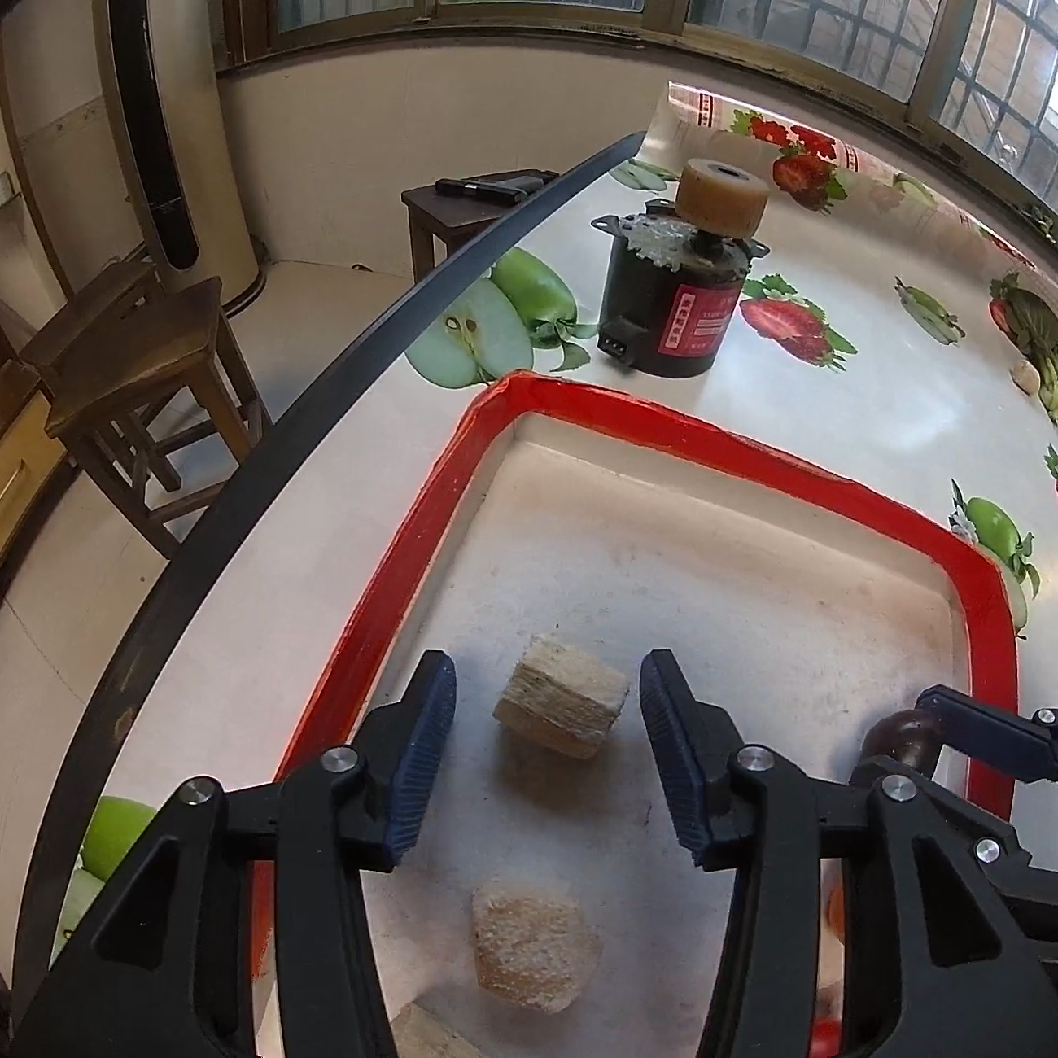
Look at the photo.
- Compared with the beige chunk, is the red-rimmed white tray at (743, 443) further right or left in the photo?
A. right
B. left
- A
- Is the beige chunk more than 6cm wide from edge to edge?
A. No
B. Yes
- A
- Would a person carrying the tan wheel over to the beige chunk have to move it toward the right or the left side of the photo?
A. right
B. left
- B
- Direction in the image for moving the beige chunk to the red-rimmed white tray at (743, 443)? Choose up or down.
A. down
B. up
- B
